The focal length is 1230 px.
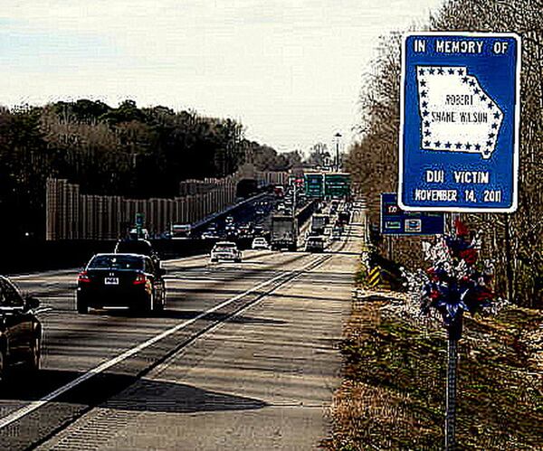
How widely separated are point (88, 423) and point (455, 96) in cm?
666

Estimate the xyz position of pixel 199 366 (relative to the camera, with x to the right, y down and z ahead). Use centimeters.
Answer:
(-112, 219, 1908)

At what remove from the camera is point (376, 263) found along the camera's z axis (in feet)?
174

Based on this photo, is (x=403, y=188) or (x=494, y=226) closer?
(x=403, y=188)

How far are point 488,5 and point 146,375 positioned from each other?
27.5 m

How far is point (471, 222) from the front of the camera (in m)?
43.7

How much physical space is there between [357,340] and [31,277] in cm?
2746

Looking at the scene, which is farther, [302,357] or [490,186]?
[302,357]

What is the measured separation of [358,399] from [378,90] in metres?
57.0

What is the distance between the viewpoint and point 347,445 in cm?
1237

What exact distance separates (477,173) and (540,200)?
107 feet

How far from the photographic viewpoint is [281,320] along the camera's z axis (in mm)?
29531

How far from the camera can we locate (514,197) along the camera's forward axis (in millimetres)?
8391

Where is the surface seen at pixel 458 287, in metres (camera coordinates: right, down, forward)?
(1.36, 0.45, 8.94)

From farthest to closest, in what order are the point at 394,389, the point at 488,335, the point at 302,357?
the point at 488,335 → the point at 302,357 → the point at 394,389

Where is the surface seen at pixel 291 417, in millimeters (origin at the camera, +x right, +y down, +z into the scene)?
(236, 2227, 14242)

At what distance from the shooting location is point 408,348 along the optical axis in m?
25.2

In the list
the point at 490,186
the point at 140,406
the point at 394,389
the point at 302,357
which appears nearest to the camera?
the point at 490,186

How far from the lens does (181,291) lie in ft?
132

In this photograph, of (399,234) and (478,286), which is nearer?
(478,286)

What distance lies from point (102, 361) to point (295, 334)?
23.9 feet

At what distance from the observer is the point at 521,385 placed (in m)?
22.8

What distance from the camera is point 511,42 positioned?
27.6ft
